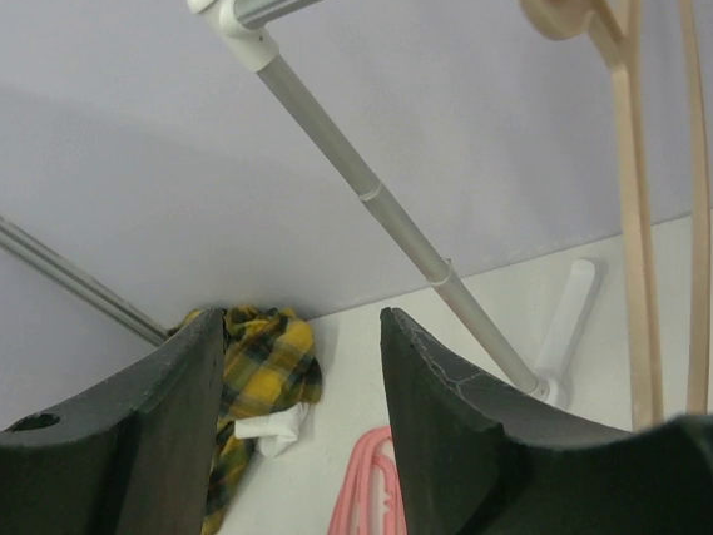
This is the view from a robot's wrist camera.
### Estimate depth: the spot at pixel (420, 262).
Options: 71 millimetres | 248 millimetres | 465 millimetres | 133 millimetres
465 millimetres

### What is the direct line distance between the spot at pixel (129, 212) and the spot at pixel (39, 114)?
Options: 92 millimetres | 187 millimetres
187 millimetres

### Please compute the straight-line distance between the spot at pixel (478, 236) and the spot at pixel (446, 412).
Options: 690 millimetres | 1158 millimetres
690 millimetres

